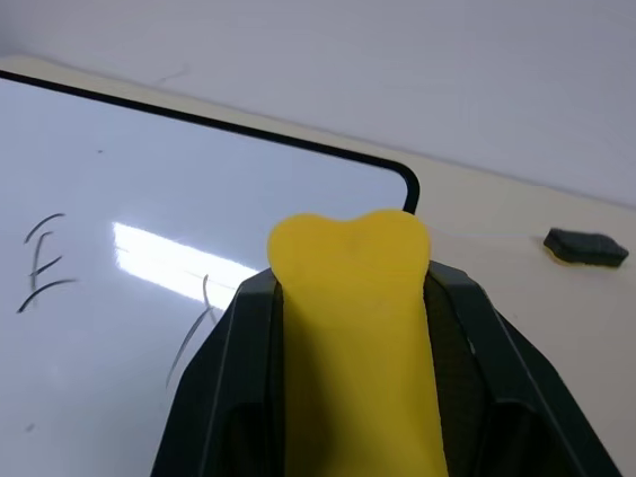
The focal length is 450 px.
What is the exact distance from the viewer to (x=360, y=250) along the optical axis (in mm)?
95

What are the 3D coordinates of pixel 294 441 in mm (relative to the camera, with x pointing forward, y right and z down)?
(79, -4, 36)

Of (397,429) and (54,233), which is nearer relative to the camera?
(397,429)

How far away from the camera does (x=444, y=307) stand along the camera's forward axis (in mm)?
81

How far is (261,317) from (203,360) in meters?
0.01

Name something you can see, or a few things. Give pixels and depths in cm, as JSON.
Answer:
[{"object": "eraser", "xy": [360, 343], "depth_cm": 8.5}]

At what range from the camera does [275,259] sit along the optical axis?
0.09 metres

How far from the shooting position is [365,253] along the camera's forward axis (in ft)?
0.31

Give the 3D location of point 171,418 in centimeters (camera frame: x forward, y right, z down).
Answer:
(6.1, -2.0, 2.5)

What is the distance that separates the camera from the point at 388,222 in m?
0.10

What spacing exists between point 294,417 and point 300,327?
1.7 cm

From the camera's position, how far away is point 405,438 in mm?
78

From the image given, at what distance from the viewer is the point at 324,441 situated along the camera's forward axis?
79 mm

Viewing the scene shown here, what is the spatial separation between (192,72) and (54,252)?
59.8cm

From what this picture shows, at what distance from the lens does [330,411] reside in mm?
81

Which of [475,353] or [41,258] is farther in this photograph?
[41,258]
